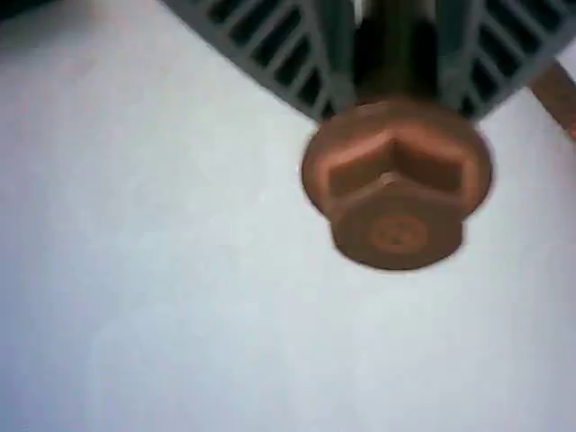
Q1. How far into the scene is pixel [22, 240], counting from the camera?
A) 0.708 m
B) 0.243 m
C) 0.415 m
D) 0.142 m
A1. B

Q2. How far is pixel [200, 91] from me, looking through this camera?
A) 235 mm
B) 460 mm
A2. A

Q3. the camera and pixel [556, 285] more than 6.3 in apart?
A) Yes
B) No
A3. A

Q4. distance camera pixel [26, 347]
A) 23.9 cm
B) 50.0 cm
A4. A

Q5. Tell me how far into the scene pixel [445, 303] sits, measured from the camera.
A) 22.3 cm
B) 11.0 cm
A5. A

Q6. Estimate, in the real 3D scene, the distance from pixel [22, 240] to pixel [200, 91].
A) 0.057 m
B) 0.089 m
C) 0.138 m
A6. C

